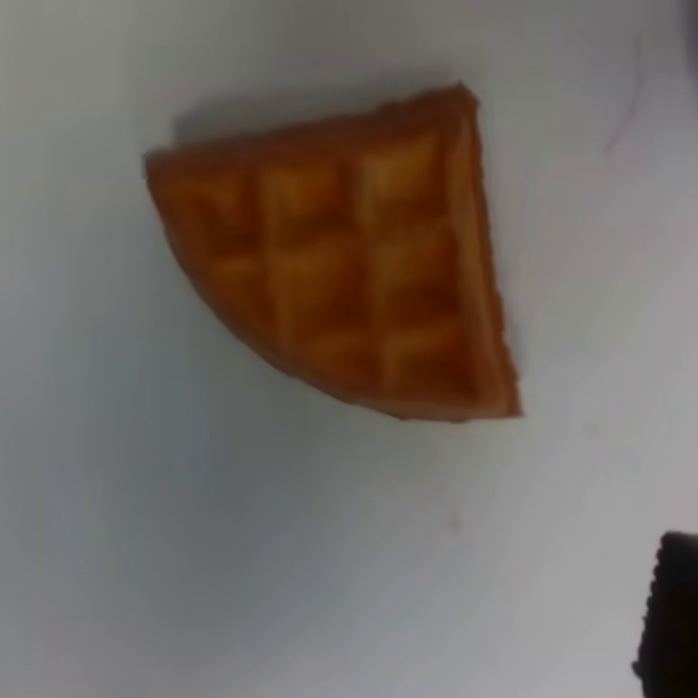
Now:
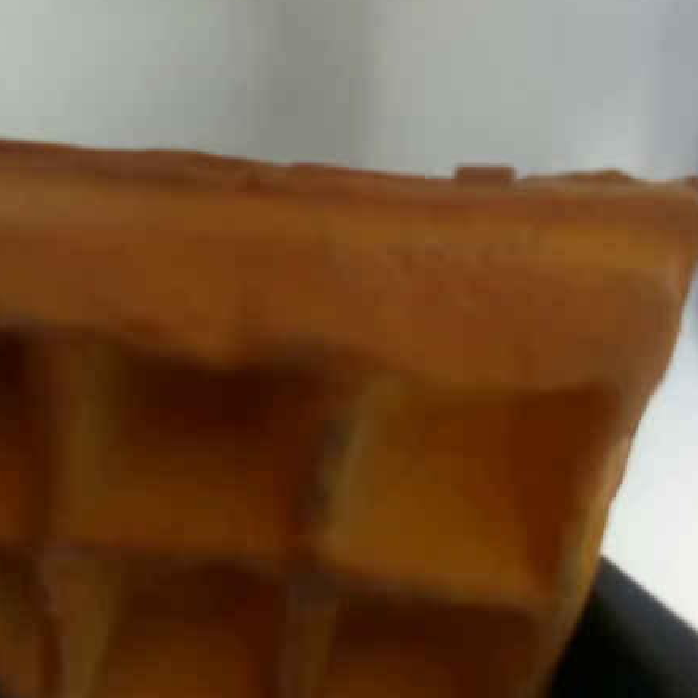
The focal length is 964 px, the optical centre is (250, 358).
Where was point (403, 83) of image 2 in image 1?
out of view
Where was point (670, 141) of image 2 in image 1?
out of view
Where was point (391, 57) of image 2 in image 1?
out of view
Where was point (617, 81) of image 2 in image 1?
out of view
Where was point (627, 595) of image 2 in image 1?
on the gripper
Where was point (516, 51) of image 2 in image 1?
out of view
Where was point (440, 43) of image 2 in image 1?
out of view
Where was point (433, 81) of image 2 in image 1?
out of view
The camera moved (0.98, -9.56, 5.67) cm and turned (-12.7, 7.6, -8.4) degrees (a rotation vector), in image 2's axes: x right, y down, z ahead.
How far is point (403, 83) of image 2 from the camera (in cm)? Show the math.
Same point in image 1: out of view, so can't triangulate
Depth by eye ≈ 16.2 cm
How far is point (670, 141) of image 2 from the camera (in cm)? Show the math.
Same point in image 1: out of view, so can't triangulate
Depth by eye ≈ 16.4 cm
